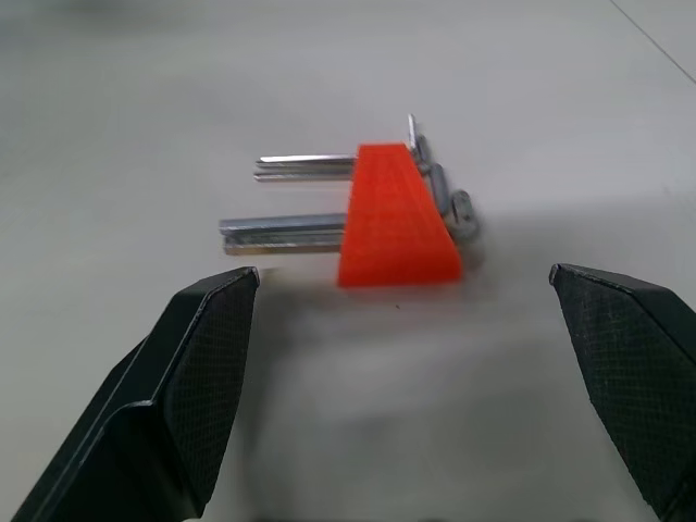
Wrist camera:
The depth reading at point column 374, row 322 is 0.101 meters.
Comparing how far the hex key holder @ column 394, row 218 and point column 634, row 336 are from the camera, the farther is the hex key holder @ column 394, row 218.
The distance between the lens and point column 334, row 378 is 0.094 meters.
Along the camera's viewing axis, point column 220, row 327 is 0.076 meters out.
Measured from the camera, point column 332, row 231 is 0.112 meters away.
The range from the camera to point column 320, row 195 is 0.120 meters.
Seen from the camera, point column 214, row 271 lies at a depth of 0.107 meters.
